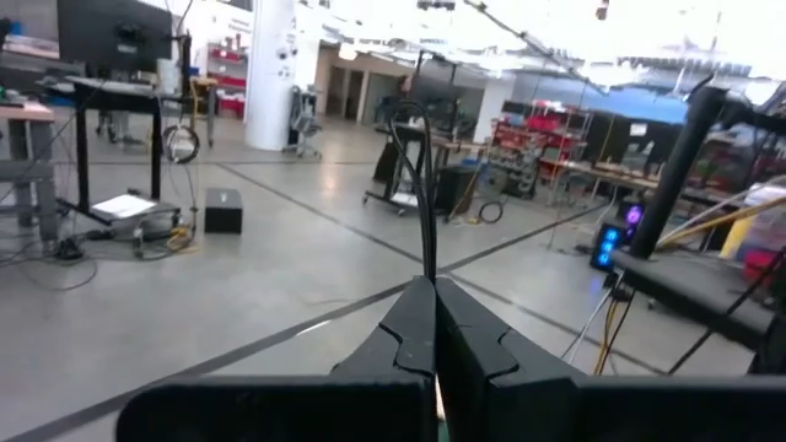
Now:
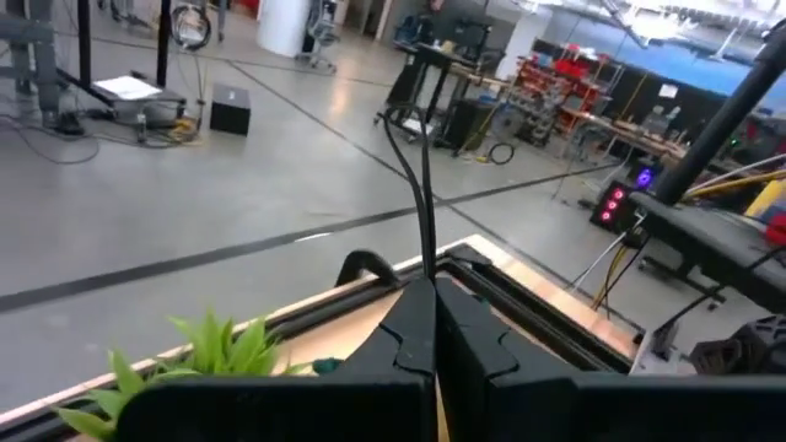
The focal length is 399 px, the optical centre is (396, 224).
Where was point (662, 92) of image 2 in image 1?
[633, 131]
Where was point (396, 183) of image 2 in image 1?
[392, 259]
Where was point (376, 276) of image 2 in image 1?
hidden
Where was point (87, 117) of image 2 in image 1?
[86, 239]
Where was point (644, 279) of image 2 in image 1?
[653, 319]
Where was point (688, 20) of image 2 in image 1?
[639, 66]
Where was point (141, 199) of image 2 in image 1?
[141, 314]
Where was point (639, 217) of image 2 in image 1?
[618, 274]
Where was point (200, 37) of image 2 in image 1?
[191, 147]
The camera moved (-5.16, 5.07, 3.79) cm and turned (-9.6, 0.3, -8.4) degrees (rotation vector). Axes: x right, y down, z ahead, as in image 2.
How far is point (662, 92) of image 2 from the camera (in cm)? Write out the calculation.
Same point in image 1: (633, 131)
Lens distortion: small
With the camera's turn undone = (633, 131) rotated by (9.6, -0.3, 8.4) degrees = (658, 96)
Parallax in x = 658 - 662 = -4 px, too small to triangulate
Depth by eye ~ 441.8 cm
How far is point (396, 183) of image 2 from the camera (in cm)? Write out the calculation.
Same point in image 1: (392, 259)
Lens distortion: small
With the camera's turn undone = (392, 259) rotated by (9.6, -0.3, 8.4) degrees = (390, 191)
Parallax in y = 191 - 183 = 8 px, too small to triangulate
Depth by eye ~ 307.0 cm
